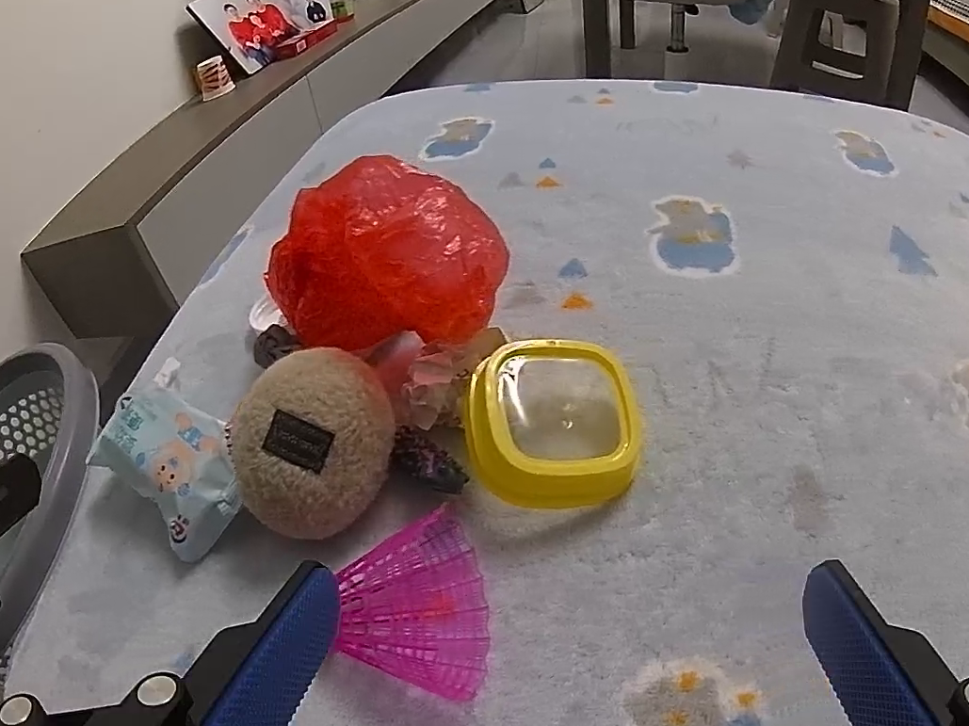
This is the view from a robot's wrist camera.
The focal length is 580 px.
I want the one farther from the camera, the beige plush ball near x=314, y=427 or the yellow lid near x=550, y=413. the yellow lid
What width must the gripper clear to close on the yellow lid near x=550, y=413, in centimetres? 6.8 cm
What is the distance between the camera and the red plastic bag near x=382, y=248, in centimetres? 19.7 cm
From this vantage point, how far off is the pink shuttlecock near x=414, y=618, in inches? 7.7 in
